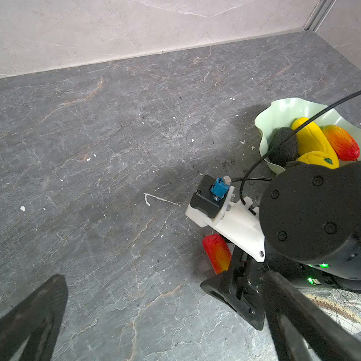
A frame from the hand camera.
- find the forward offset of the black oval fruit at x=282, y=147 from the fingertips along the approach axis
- The forward distance from the fingertips along the gripper's pointing direction to the black oval fruit at x=282, y=147 is 31 cm.
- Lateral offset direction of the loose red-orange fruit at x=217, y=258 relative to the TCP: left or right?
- To bring the tool in line with the loose red-orange fruit at x=217, y=258, nudge it right.
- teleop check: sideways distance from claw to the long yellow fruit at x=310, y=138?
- I need to move sideways to line up with the long yellow fruit at x=310, y=138, and the move is 29 cm right.
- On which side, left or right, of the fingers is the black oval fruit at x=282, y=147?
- In the photo, the black oval fruit at x=282, y=147 is found to the right of the gripper.
